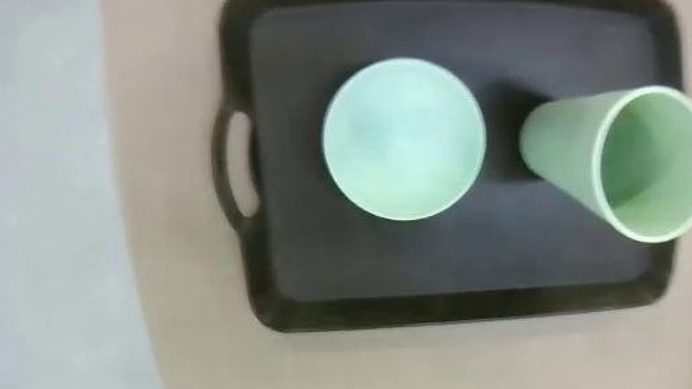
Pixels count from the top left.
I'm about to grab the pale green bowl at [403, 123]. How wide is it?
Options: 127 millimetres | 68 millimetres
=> 127 millimetres
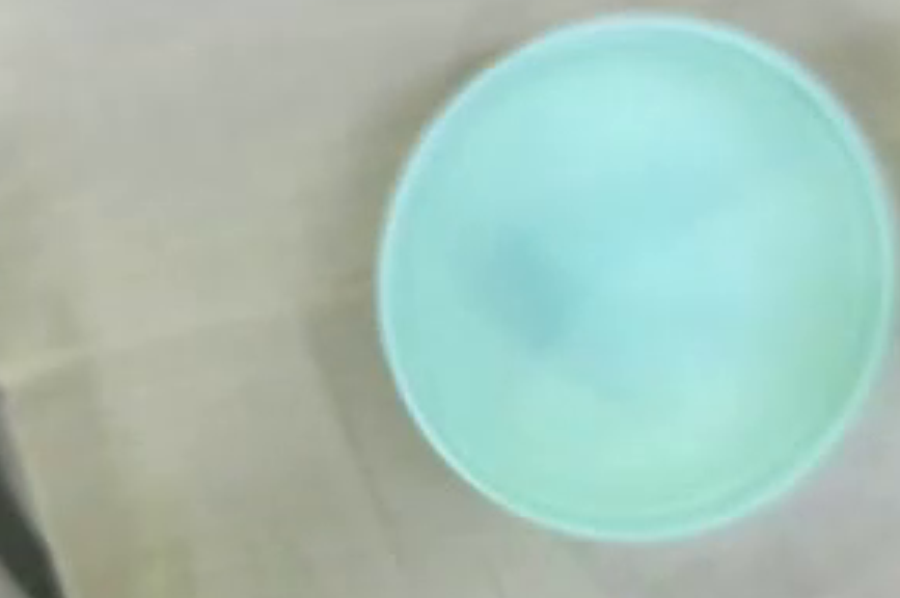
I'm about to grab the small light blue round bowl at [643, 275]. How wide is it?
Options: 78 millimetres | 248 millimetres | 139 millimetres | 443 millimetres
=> 139 millimetres
